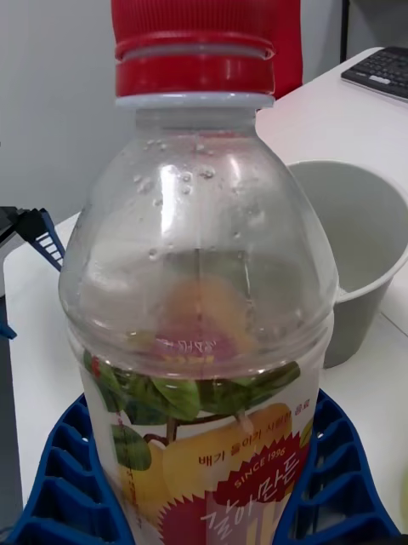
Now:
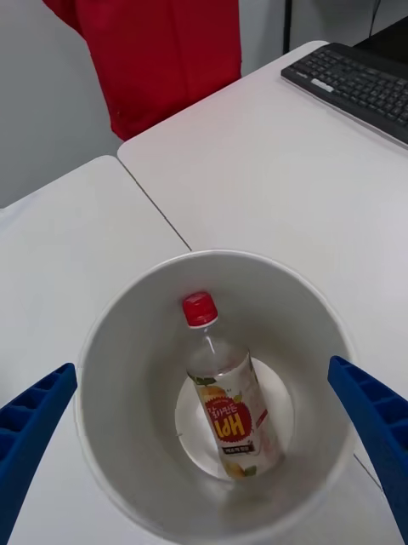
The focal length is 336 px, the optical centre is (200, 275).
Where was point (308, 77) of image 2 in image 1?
[367, 75]
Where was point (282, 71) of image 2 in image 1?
[342, 73]
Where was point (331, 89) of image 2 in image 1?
[388, 82]
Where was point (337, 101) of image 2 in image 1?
[394, 90]
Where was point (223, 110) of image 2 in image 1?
[291, 108]
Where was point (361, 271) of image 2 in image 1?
out of view
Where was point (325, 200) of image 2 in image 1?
[385, 166]
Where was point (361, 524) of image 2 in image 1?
out of view
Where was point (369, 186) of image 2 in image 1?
out of view
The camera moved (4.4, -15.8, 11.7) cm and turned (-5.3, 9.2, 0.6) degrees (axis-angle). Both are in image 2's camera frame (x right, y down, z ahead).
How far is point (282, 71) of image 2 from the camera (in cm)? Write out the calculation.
Same point in image 1: (342, 73)
Lens distortion: small
With the camera's turn undone = (342, 73) rotated by (5.3, -9.2, -0.6) degrees = (286, 39)
Shift in y = 39 - 71 = -32 px
Pixels from centre = 39 - 275 = -236 px
Depth = (focal length * move down - pixels from centre * move ahead) / shift = (336 * (-15.8) - (-236) * 11.7) / (-32) = (-5308.8 - (-2761.2)) / (-32) = -2547.6 / (-32) = 79.6 cm
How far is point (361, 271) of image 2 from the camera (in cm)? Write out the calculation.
Same point in image 1: out of view, so can't triangulate
Depth ~ 50.3 cm
